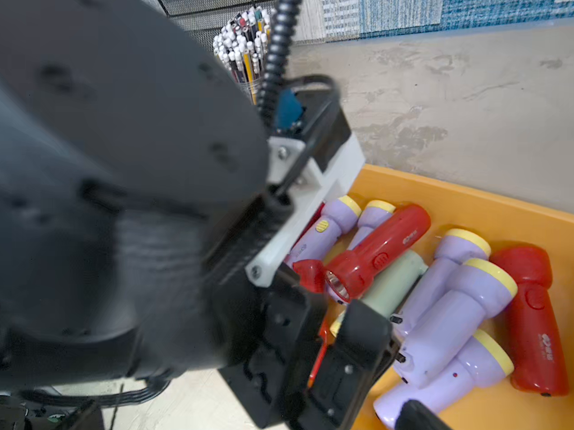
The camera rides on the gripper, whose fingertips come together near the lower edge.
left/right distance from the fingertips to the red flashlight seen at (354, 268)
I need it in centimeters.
10.3 cm to the right.
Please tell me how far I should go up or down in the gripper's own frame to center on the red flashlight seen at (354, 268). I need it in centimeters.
6.7 cm down.
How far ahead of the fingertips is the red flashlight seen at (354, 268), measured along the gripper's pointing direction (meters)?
Roughly 0.210 m.
